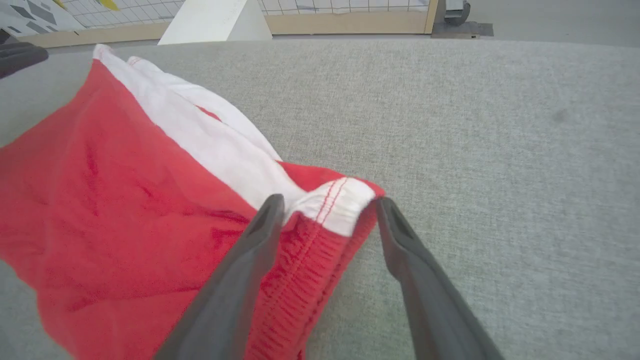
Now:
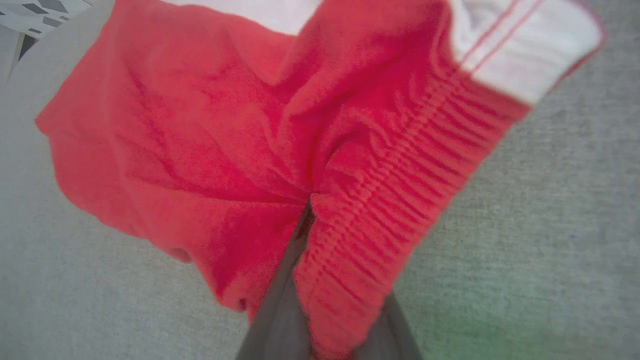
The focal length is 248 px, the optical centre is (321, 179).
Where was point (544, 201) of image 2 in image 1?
[352, 336]
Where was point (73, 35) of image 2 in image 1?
[50, 80]
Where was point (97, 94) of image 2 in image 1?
[52, 156]
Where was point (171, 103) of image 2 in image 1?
[113, 191]
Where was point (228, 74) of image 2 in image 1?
[164, 184]
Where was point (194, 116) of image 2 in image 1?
[128, 209]
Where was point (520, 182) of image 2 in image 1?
[341, 318]
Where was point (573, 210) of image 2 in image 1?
[368, 346]
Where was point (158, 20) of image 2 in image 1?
[126, 113]
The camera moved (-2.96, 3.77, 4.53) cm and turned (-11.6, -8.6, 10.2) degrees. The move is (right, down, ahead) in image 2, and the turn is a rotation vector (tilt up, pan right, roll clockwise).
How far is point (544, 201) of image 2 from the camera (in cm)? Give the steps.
Same point in image 1: (352, 336)
Lens distortion: small
With the camera's turn undone = (352, 336) rotated by (11.6, 8.6, -10.2) degrees = (408, 267)
Disparity in x = 408 − 544 = -136 px
Pixels from centre = 408 − 321 = 87 px
Depth = (focal length × move right − pixels from centre × move ahead) / disparity = (248 × (-2.96) − 87 × 4.53) / (-136) = (-734.08 − 394.11) / (-136) = -1128.19 / (-136) = 8.3 cm
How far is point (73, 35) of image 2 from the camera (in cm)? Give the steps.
Same point in image 1: (50, 80)
Lens distortion: too large to triangulate
Depth by eye ≈ 25.8 cm
